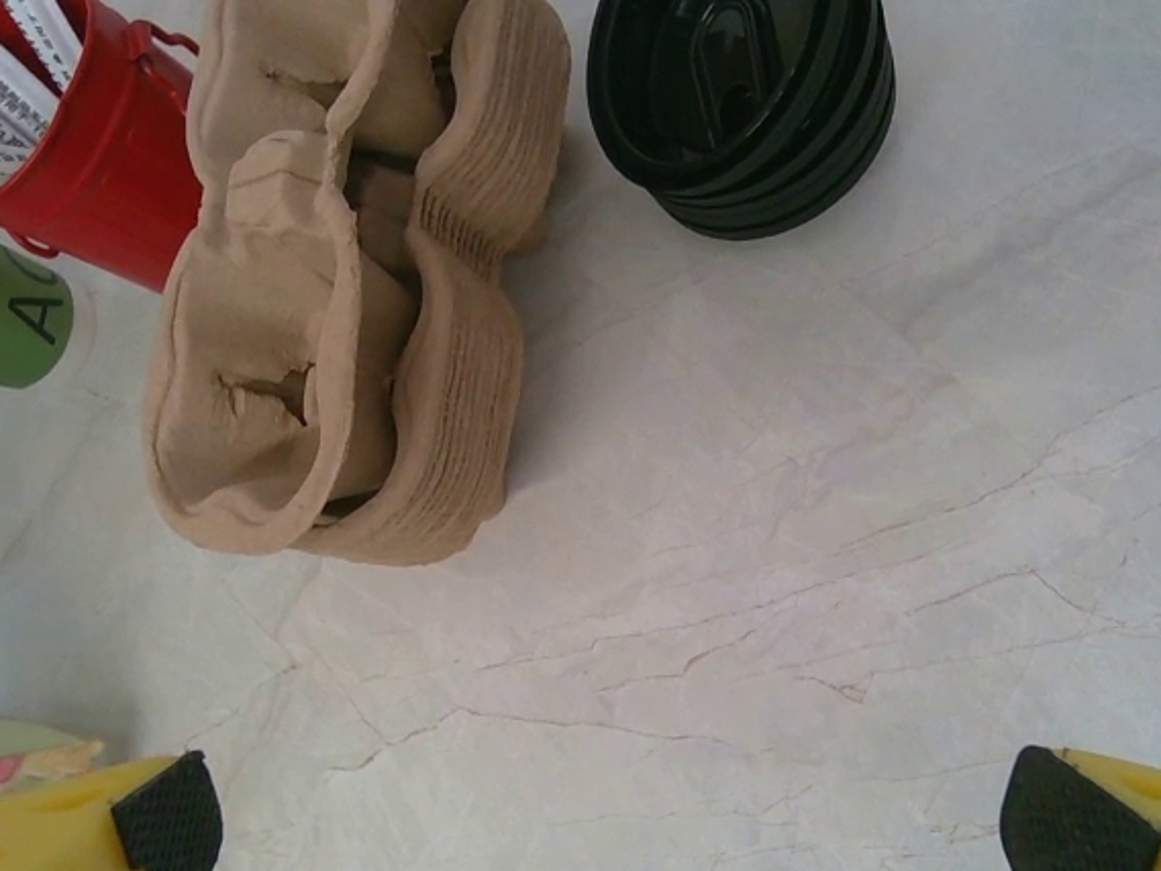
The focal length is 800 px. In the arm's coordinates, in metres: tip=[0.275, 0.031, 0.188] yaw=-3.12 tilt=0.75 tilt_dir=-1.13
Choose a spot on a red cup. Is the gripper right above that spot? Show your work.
Red cup: at (105, 192)
Spot straight below the gripper: (807, 709)
Error right in the image ≈ -0.231 m
Error up in the image ≈ 0.189 m
Image right, in the arm's axes = (cos(yaw), sin(yaw)) = (cos(-3.12), sin(-3.12)) = (-1.000, -0.022)
Image up, in the arm's axes = (-sin(yaw), cos(yaw)) = (0.022, -1.000)
Move = error right × image right + error up × image up = -0.231 × (-1.000, -0.022) + 0.189 × (0.022, -1.000) = (0.235, -0.184) m
New position = tip + move = (0.275, 0.031) + (0.235, -0.184) = (0.510, -0.153) m
Length of the move = √(0.235² + (-0.184)²) = 0.298 m
Lined up (within 0.02 m)? 0.298 ≥ 0.02, so no
